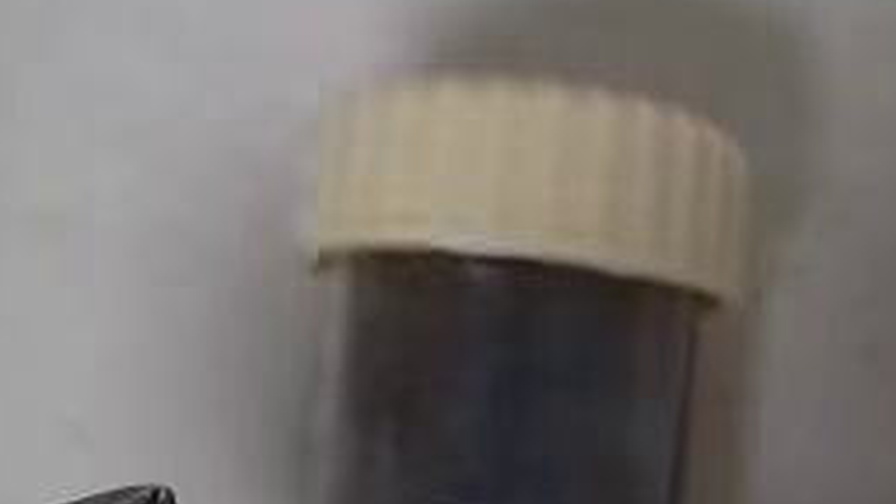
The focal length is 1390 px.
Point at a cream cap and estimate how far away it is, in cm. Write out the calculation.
Location: (537, 173)
Opposite edges: (322, 161), (747, 201)
Apparent span = √((747 - 322)² + (201 - 161)²) = 427 px
Real span ≈ 3.4 cm
Distance from the camera = focal length × real span / apparent span = 1390 × 3.4 / 427 = 11.1 cm
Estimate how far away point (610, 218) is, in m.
0.102
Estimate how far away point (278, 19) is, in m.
0.131
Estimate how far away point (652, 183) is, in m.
0.103
